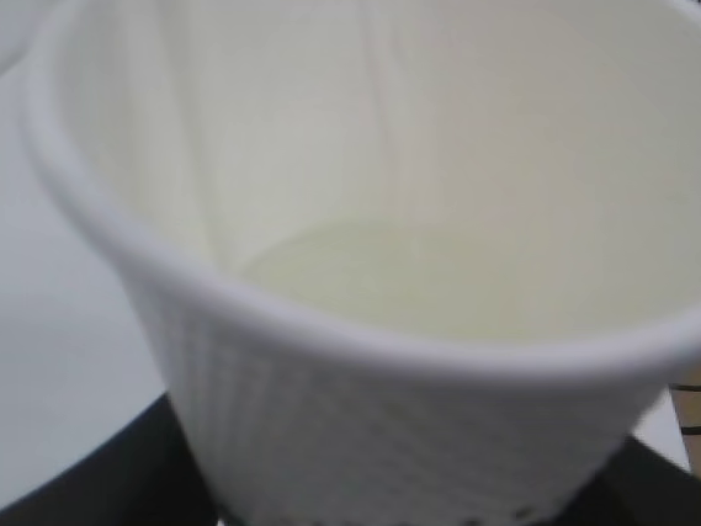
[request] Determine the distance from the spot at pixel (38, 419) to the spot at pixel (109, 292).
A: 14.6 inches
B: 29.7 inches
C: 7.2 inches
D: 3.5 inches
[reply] D
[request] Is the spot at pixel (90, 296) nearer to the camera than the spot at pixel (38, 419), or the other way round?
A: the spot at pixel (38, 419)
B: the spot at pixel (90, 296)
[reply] A
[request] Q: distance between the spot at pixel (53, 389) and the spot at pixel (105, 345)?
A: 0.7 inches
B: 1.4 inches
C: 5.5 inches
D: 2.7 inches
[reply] B
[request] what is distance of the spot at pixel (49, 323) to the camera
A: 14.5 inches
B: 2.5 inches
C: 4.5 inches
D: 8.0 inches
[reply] A
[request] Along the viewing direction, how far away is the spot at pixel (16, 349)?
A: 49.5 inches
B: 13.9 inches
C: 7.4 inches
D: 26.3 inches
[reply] B
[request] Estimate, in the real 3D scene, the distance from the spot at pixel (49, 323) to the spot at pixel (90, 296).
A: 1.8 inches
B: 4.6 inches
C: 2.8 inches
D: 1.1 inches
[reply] D
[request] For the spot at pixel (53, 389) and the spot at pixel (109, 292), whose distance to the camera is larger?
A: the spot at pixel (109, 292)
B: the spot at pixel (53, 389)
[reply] A
